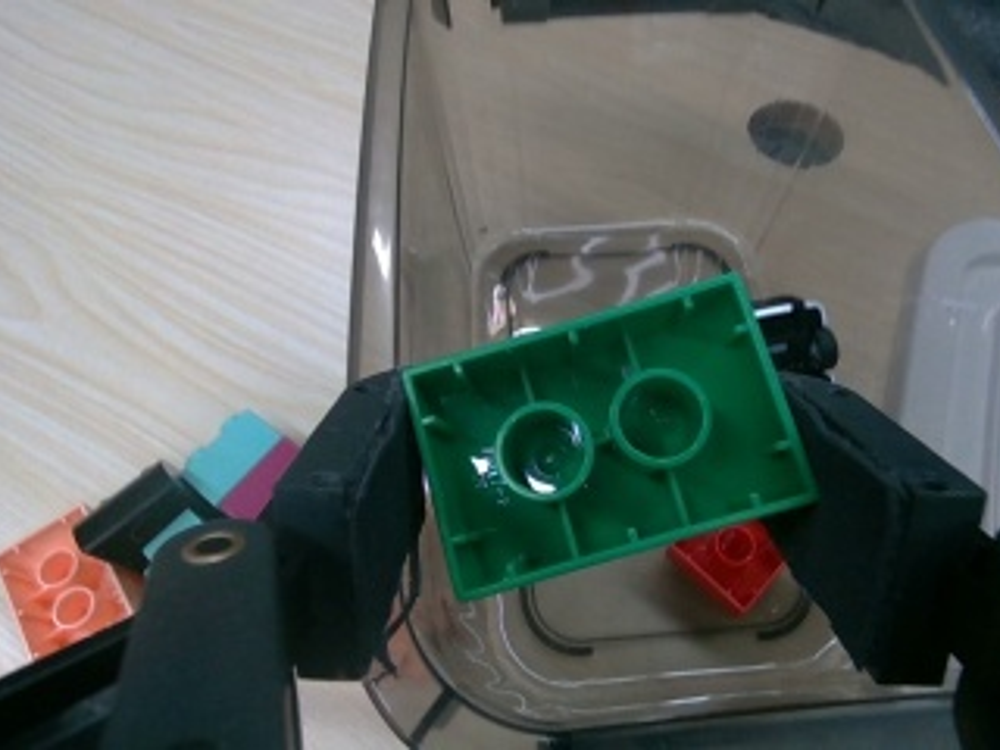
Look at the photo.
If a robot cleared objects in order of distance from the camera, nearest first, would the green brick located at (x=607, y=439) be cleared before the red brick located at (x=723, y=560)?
Yes.

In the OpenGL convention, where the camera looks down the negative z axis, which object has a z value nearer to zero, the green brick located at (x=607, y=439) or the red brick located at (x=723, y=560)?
The green brick.

